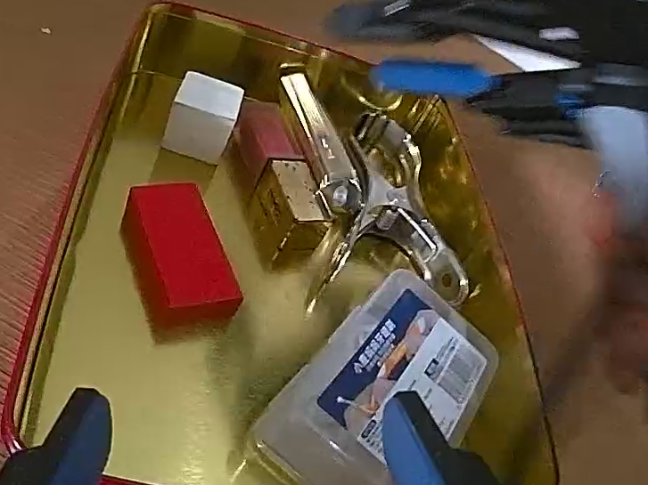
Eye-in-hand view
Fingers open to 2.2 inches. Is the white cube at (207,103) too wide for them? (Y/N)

N.

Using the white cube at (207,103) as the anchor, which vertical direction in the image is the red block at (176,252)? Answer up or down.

down

